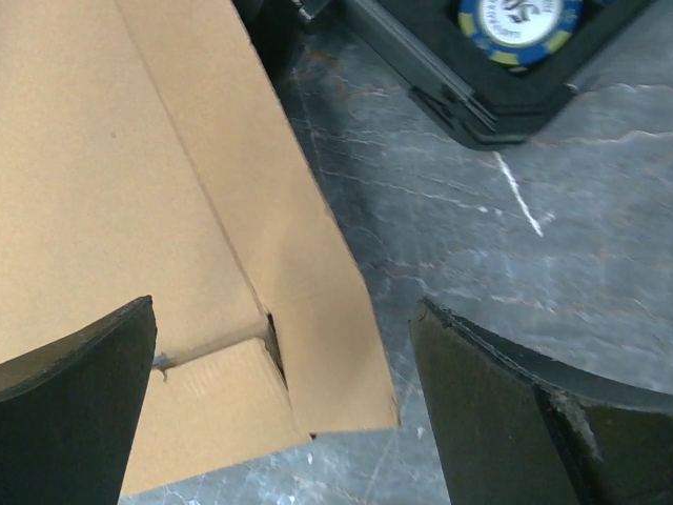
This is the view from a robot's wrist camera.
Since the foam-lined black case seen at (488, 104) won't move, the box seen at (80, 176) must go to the right in the image to meet it.
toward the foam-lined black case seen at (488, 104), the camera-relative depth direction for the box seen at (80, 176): closer
